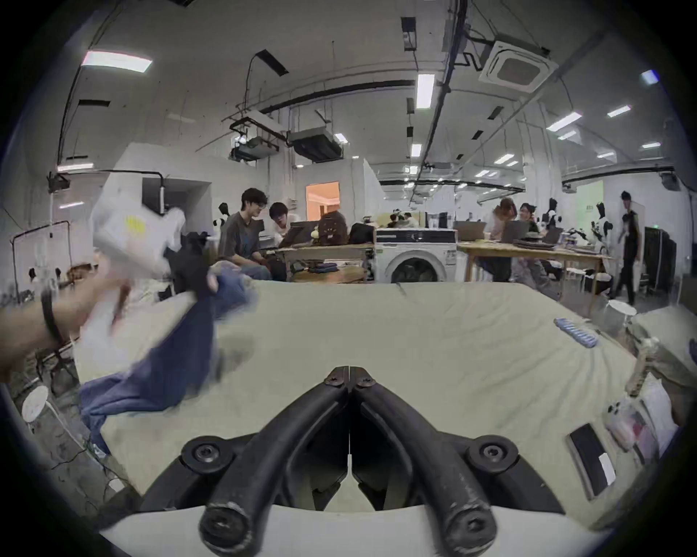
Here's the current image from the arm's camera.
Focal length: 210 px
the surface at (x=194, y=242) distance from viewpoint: 384.4 cm
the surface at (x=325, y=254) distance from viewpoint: 163.5 cm
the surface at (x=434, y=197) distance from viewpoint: 738.3 cm
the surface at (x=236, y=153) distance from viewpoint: 467.6 cm
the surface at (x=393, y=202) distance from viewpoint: 781.7 cm
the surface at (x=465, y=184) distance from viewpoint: 709.4 cm
